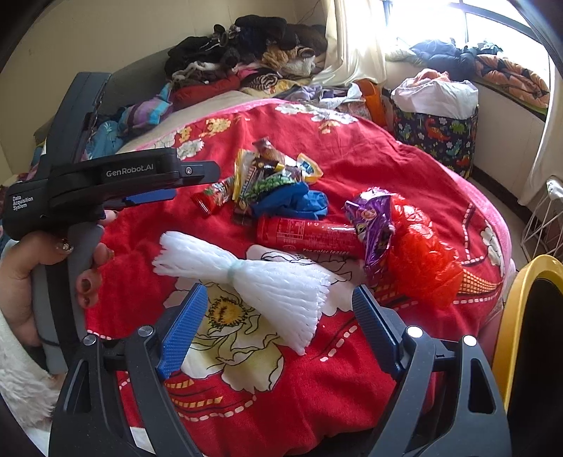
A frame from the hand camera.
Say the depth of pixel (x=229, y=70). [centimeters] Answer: Roughly 123.6 cm from the viewpoint.
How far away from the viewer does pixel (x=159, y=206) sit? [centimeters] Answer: It's about 24.5 cm away.
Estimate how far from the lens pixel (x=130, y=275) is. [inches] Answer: 7.8 in or so.
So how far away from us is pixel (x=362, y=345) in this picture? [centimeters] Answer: Looks like 12.6 cm.
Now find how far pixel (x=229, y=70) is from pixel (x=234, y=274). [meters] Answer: Roughly 1.669 m in a straight line.
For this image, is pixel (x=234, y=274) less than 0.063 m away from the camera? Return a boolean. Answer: false
